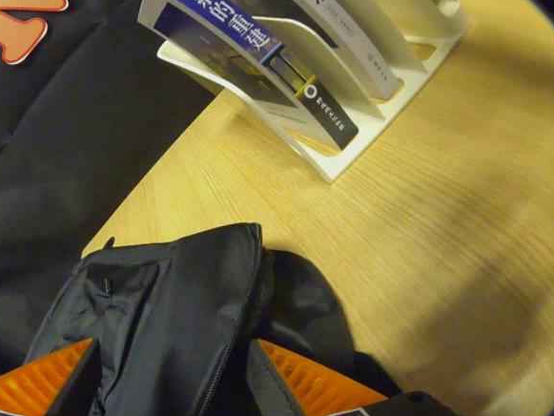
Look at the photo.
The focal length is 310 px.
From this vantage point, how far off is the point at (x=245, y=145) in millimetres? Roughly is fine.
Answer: 459
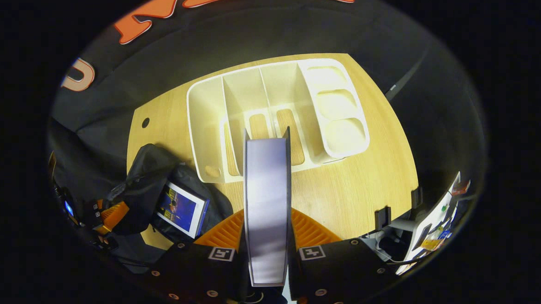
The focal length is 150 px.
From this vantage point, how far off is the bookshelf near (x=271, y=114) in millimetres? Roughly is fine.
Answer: 401
